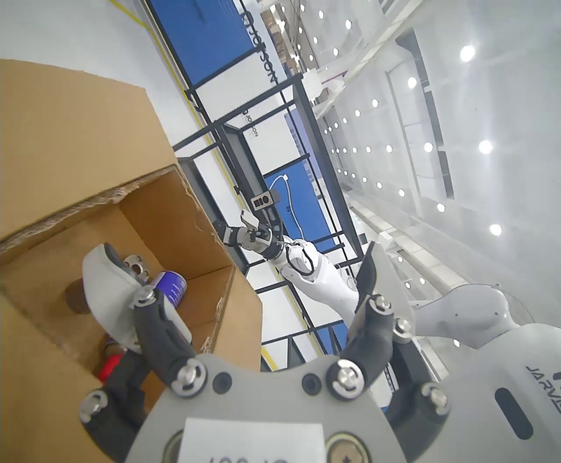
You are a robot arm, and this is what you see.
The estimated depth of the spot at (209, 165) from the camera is 109.0 in.
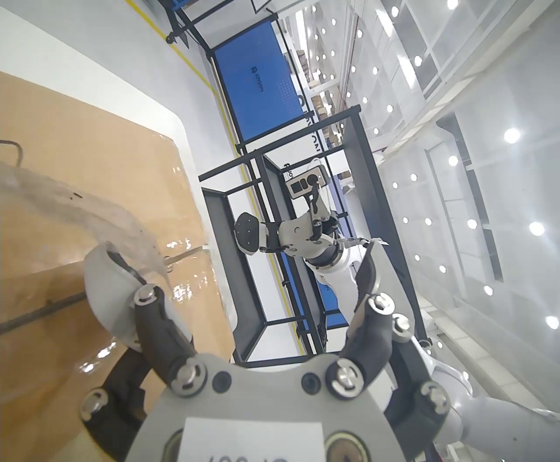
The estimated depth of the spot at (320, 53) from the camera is 166.0 in.
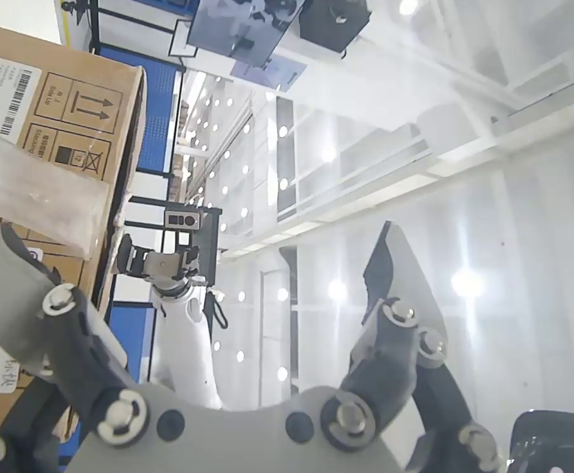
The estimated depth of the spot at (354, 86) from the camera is 164.6 in.
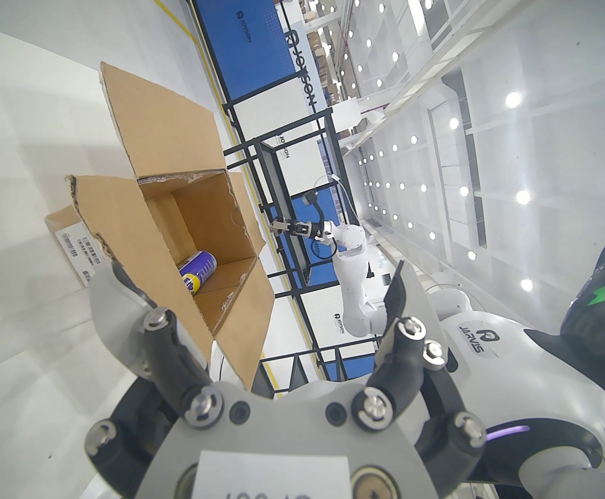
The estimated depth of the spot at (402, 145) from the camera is 207.3 in.
